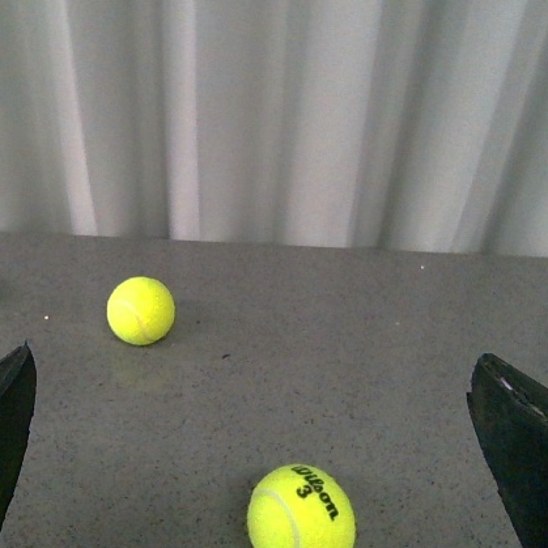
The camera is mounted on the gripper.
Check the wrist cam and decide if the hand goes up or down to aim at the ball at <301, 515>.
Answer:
down
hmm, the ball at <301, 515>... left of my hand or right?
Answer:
right
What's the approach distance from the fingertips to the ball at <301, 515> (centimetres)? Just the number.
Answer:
10.6
